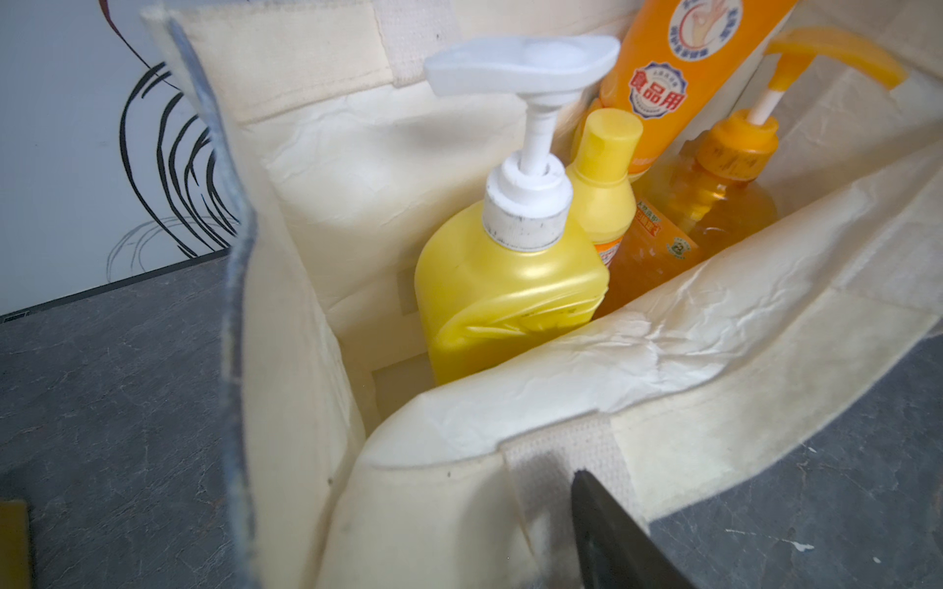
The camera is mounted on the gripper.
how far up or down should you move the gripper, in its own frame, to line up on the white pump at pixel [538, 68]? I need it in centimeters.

Up by 10 cm.

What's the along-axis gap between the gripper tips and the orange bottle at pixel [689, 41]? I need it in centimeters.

11 cm.

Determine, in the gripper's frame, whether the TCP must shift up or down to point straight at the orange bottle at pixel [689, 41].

Up.

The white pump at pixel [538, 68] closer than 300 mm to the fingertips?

Yep.

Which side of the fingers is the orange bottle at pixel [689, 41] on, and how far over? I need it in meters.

Right by 0.10 m.

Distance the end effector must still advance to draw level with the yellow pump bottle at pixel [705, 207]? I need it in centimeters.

15 cm.

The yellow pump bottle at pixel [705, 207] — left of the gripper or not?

Nope.

